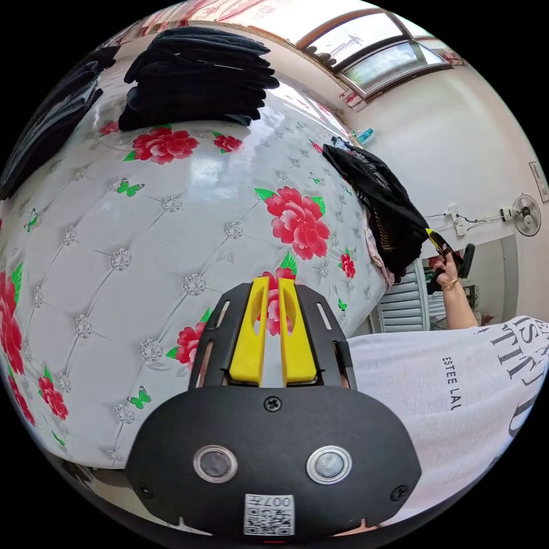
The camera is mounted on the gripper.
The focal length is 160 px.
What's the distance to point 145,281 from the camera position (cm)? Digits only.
18.9

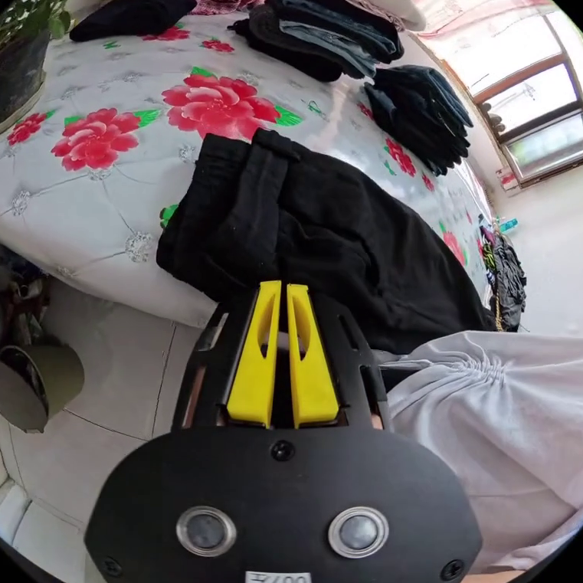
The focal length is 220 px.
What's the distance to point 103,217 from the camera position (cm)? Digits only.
17.5

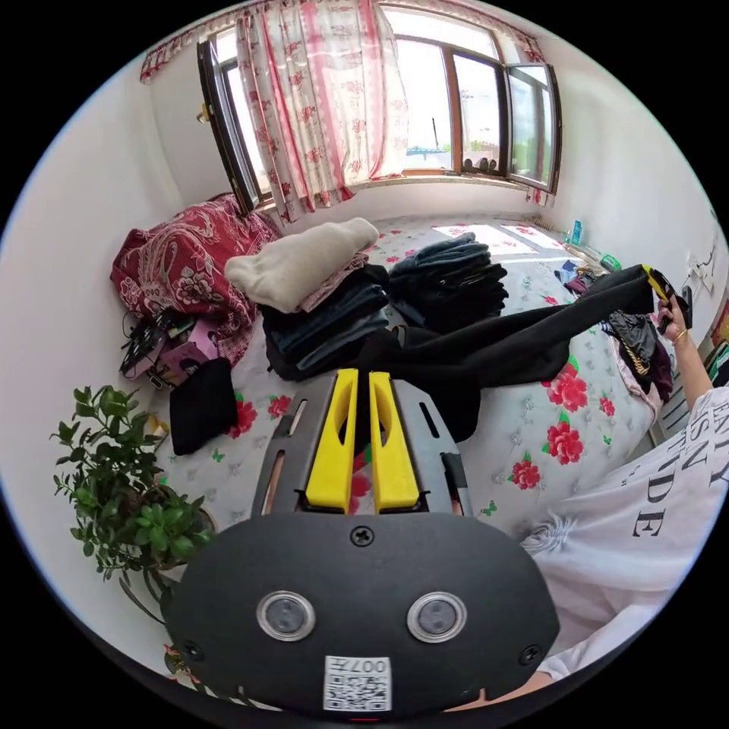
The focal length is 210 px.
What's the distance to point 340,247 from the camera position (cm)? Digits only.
47.7

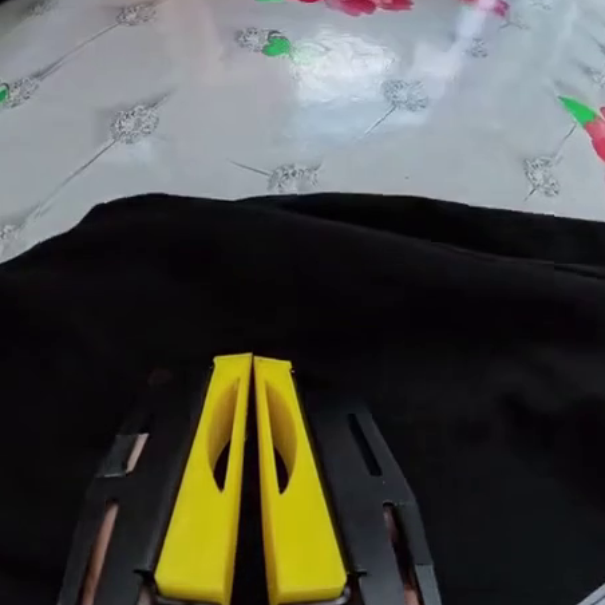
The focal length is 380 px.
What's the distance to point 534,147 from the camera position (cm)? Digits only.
27.5

